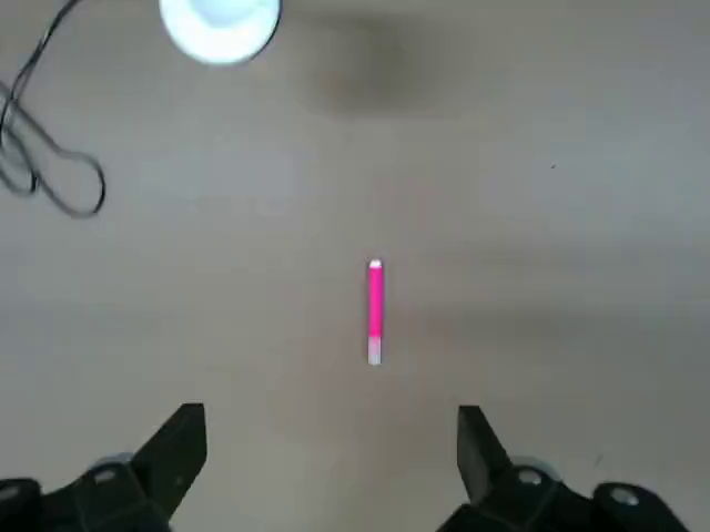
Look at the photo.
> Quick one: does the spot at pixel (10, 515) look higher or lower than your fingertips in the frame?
The spot at pixel (10, 515) is lower in the frame.
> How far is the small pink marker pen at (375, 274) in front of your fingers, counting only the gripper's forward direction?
38.6 centimeters ahead.
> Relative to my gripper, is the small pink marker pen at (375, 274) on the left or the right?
Pretty sure it's right.
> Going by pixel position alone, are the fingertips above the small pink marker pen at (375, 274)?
No.
